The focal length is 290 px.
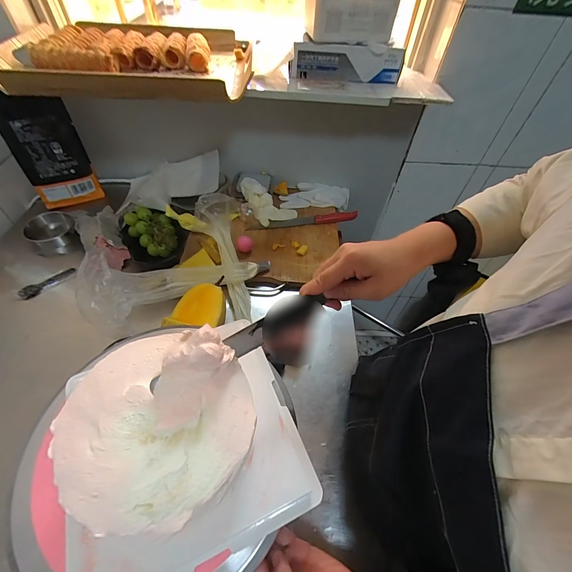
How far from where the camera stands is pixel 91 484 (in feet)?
0.721

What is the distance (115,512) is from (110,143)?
0.787 meters

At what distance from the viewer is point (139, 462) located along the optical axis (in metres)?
0.230

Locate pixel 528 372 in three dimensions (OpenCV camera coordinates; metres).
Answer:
(0.158, 0.056, 0.191)

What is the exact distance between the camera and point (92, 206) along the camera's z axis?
2.568 feet

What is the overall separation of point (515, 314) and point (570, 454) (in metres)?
0.085

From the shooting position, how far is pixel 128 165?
0.780 meters

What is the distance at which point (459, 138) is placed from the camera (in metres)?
0.724

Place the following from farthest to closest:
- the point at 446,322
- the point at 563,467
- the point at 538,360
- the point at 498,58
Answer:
the point at 498,58 → the point at 446,322 → the point at 538,360 → the point at 563,467

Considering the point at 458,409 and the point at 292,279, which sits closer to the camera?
the point at 458,409

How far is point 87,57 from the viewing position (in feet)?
1.640

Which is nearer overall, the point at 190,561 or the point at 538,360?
the point at 538,360

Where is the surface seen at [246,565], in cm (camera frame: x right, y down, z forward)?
(-3.6, 25.9, 27.3)

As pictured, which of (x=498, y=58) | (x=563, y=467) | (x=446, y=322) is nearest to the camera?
(x=563, y=467)

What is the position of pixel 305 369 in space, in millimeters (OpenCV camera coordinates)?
(35, 149, 523)

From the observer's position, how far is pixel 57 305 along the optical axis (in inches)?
22.10

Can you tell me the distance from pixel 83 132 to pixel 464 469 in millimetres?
914

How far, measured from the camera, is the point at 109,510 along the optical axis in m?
0.212

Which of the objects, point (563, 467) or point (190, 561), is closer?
point (563, 467)

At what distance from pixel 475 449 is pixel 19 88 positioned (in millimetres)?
725

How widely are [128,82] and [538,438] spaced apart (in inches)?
24.46

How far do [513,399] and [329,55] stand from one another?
2.117ft

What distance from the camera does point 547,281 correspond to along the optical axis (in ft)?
0.648
